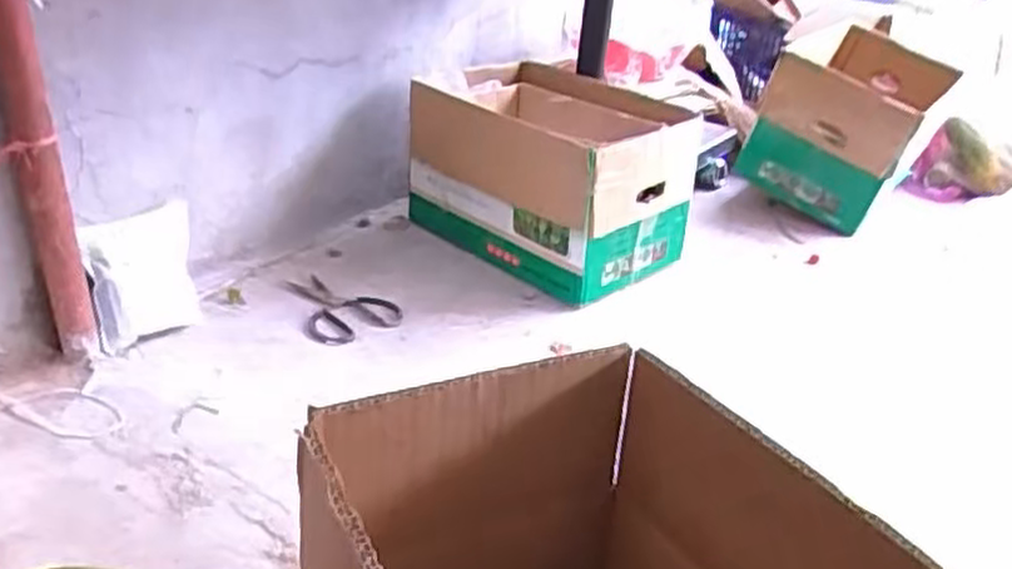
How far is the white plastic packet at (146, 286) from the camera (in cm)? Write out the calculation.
Opposite edges: (131, 215), (157, 333)
Physical size ~ 18.9 cm
Size in pixels = sqrt((157 - 131)**2 + (333 - 215)**2) = 121 px
Focal length ~ 880 px
Distance from the camera = focal length * physical size / size in pixels = 880 * 18.9 / 121 = 137.5 cm
